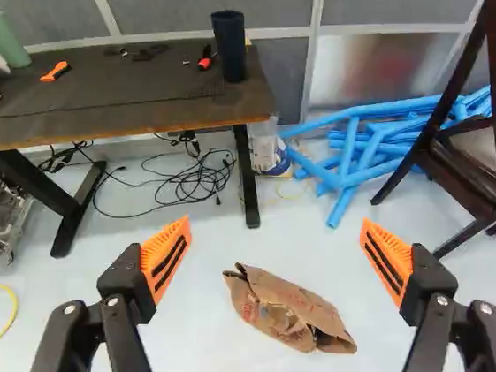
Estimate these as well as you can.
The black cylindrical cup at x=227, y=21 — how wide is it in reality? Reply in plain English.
The black cylindrical cup at x=227, y=21 is roughly 71 millimeters across.
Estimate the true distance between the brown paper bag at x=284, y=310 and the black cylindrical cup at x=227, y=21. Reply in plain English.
In the real scene, the brown paper bag at x=284, y=310 and the black cylindrical cup at x=227, y=21 are separated by 751 millimeters, point to point.
